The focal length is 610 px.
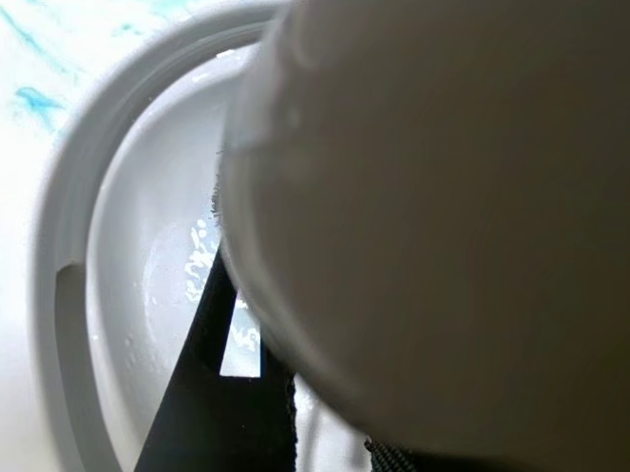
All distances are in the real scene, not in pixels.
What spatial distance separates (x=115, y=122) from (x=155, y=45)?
2.43 inches

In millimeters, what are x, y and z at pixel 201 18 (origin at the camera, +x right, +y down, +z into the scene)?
(-59, -114, 313)

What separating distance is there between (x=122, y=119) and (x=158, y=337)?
0.161m

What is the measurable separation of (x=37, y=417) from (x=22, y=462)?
0.028 metres

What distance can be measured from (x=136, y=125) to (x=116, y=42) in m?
0.073

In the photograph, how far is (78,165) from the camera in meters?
0.346

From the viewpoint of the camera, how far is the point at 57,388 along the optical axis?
35.0 cm

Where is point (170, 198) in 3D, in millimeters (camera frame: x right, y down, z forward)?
(-103, -27, 430)

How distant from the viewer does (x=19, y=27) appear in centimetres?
31.4

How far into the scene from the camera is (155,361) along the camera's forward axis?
42.9 centimetres

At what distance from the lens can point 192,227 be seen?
449 millimetres

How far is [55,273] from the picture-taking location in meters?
0.354

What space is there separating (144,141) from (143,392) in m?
0.170

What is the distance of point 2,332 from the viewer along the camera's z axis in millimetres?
329

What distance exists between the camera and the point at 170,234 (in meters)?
0.437

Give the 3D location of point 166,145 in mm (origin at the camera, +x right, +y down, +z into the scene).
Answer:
(-100, -61, 403)

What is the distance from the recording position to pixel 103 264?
1.298ft
